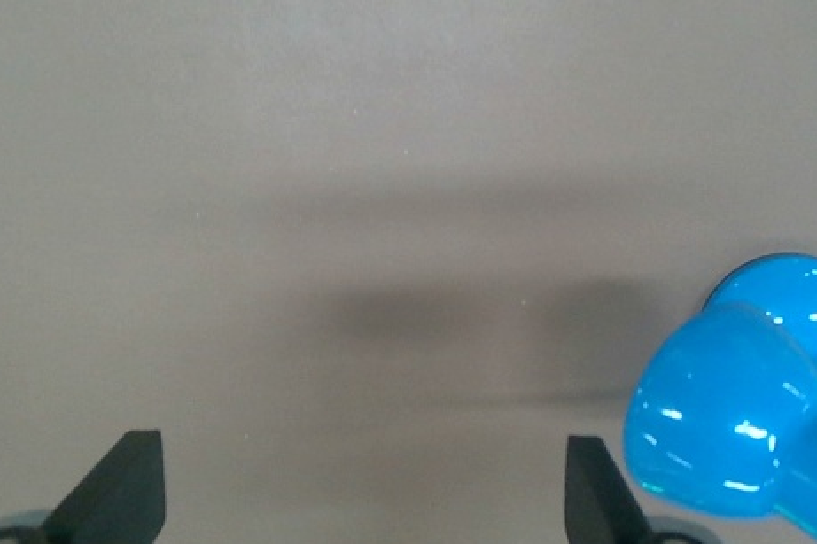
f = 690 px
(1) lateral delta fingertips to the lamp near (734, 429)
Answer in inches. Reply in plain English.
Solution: 6.3 inches right, roughly.
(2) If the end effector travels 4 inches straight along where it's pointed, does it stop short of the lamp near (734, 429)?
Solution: Yes.
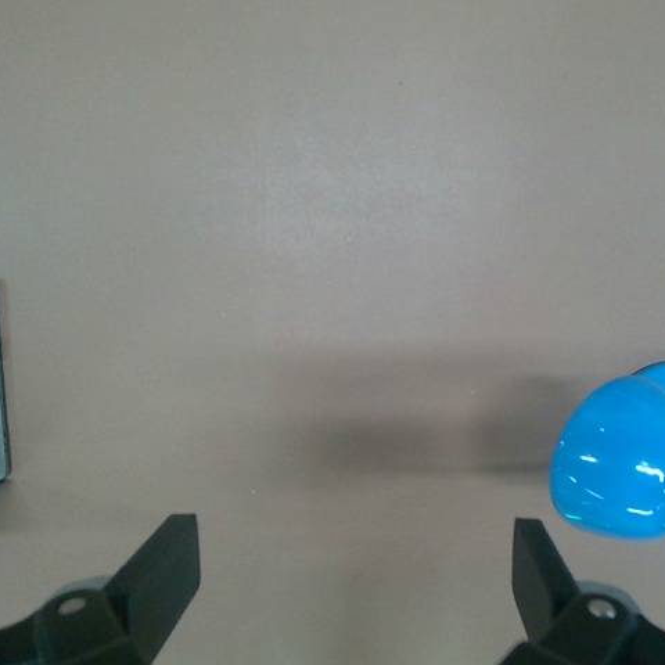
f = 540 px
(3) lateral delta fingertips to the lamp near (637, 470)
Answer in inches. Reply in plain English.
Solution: 6.2 inches right, roughly.
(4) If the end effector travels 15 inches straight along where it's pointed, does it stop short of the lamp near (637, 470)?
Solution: No.
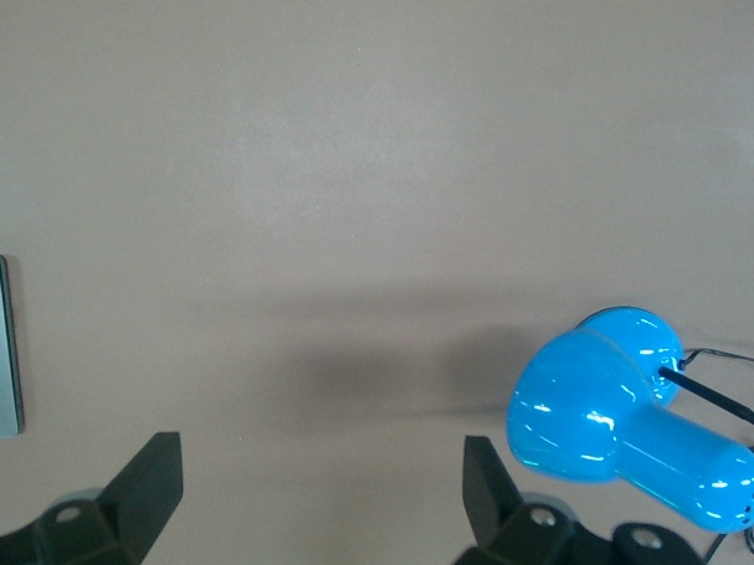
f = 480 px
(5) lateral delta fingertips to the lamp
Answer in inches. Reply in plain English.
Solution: 6.3 inches right, roughly.
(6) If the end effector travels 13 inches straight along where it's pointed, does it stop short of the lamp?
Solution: No.
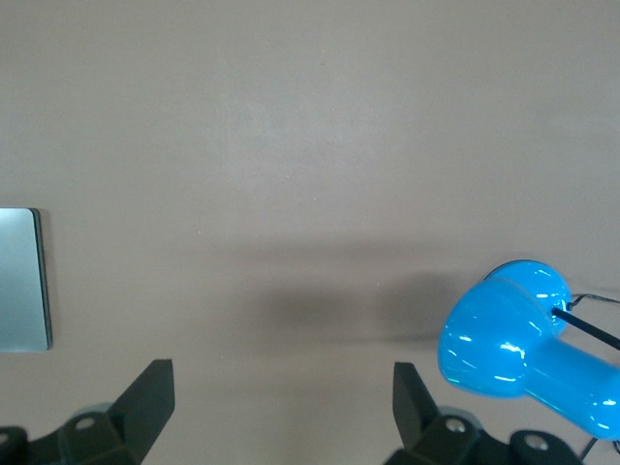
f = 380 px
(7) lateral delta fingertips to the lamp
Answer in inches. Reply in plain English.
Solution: 6.6 inches right, roughly.
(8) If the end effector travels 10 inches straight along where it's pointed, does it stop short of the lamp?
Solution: No.
